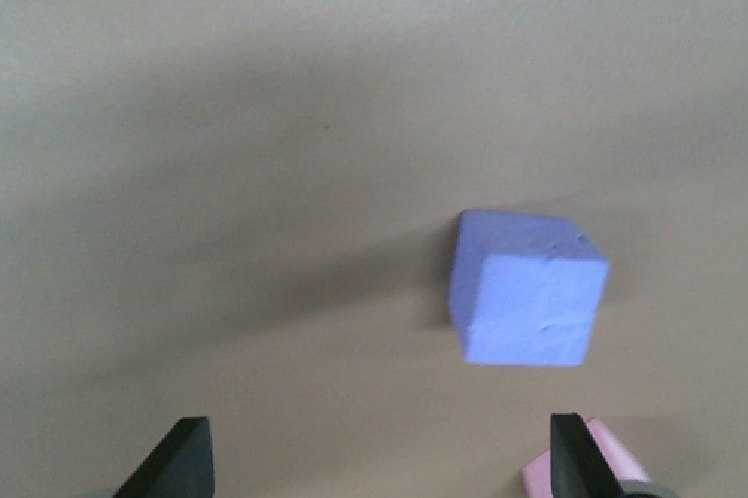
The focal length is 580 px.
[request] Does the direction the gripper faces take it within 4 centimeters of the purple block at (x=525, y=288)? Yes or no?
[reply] No.
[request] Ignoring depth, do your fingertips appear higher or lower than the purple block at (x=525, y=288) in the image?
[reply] Lower.
